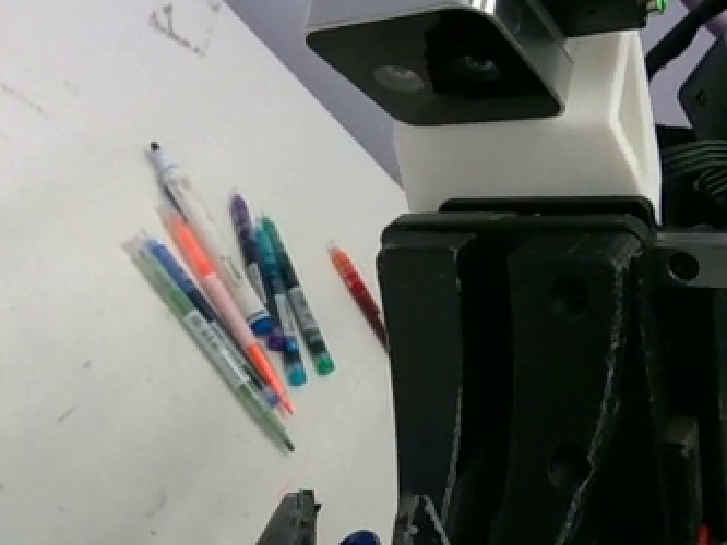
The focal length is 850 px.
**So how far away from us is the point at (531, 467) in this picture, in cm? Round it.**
around 16cm

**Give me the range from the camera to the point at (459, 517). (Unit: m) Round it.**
around 0.17m

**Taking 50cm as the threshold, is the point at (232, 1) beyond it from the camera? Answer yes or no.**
yes

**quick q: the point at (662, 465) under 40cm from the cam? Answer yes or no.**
yes

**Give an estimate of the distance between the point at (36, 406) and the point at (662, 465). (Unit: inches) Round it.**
around 12in

